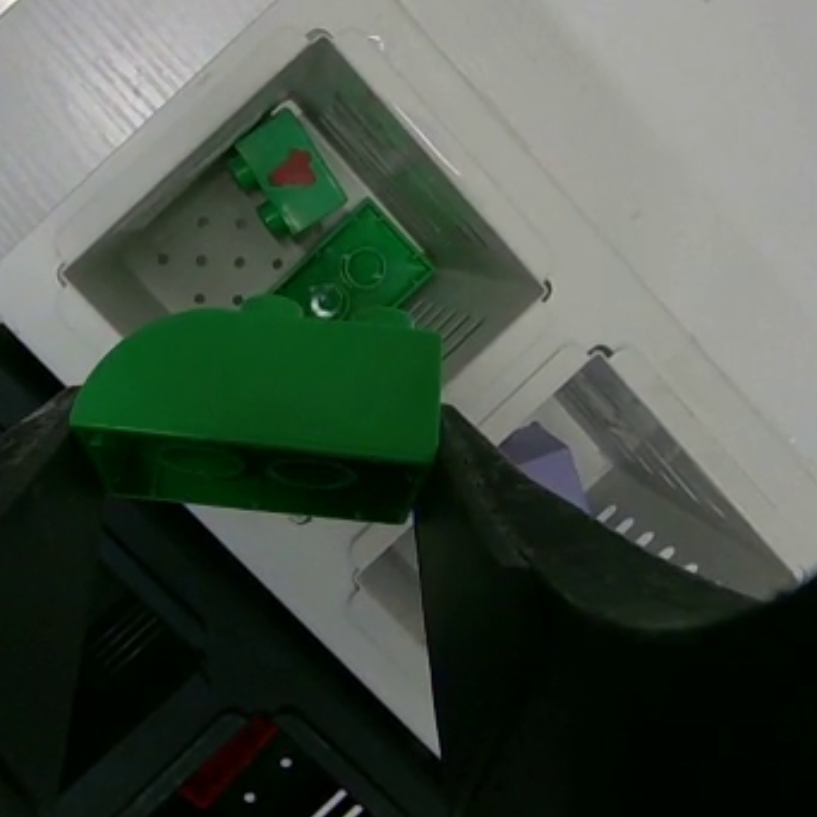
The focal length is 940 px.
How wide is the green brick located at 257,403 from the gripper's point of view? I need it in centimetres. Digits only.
3.1
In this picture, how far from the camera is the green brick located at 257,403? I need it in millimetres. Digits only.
125
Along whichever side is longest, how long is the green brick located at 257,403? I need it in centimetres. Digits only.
4.8
